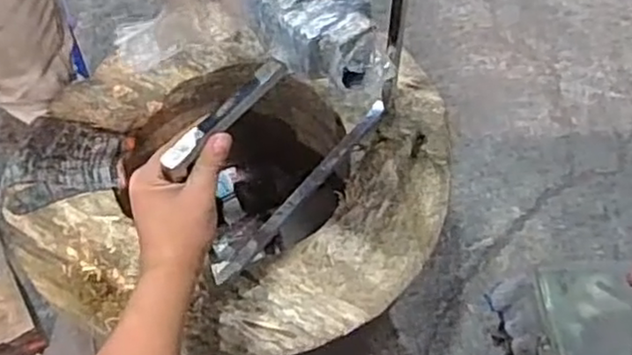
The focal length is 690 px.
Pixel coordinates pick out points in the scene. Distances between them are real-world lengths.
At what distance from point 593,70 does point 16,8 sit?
44.39 inches

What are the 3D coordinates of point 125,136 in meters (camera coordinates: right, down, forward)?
(-0.250, -0.055, 0.898)

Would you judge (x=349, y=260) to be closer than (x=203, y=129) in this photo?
No

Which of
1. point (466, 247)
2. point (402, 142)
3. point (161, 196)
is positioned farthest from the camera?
point (466, 247)

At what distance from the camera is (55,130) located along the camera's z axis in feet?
2.946

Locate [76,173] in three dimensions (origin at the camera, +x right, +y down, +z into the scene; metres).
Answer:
(-0.296, -0.006, 0.843)

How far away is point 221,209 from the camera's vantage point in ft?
3.534

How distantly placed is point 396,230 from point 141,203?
362mm

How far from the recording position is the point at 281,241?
102.5cm

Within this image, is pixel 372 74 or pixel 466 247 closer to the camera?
pixel 372 74

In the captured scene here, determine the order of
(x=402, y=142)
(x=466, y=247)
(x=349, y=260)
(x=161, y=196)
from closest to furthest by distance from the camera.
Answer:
(x=161, y=196)
(x=349, y=260)
(x=402, y=142)
(x=466, y=247)

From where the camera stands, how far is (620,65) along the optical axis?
1.451 metres

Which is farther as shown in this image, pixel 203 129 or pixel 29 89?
pixel 29 89

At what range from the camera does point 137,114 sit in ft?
3.055

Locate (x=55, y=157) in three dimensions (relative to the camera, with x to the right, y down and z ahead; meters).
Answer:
(-0.329, -0.026, 0.861)

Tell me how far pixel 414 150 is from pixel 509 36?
765mm

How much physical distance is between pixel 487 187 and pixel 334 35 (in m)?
0.814

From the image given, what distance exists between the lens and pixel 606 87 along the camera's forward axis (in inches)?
55.59

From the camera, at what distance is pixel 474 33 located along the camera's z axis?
1.538 m

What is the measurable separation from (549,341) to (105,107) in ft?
2.152

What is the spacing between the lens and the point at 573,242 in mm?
1219

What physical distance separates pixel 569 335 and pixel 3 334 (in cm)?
82.0

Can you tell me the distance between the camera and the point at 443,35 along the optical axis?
153.4cm
